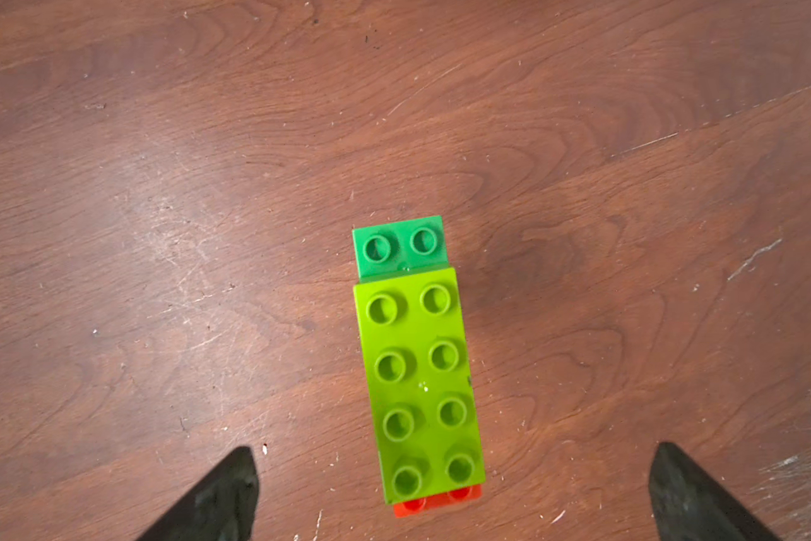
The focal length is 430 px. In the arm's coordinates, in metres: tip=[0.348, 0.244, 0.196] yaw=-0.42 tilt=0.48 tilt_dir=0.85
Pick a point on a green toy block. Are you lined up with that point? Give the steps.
Green toy block: at (419, 382)
Spot straight below the gripper: (441, 406)
Error right in the picture ≈ -0.006 m
Error up in the picture ≈ 0.007 m
Picture right, in the arm's axes = (cos(yaw), sin(yaw)) = (cos(-0.42), sin(-0.42)) = (0.913, -0.408)
Picture up, in the arm's axes = (-sin(yaw), cos(yaw)) = (0.408, 0.913)
Move = error right × picture right + error up × picture up = -0.006 × (0.913, -0.408) + 0.007 × (0.408, 0.913) = (-0.003, 0.009) m
New position = tip + move = (0.348, 0.244) + (-0.003, 0.009) = (0.345, 0.253) m
Length of the move = √((-0.003)² + 0.009²) = 0.009 m
Lined up (within 0.02 m)? 0.009 < 0.02, so yes
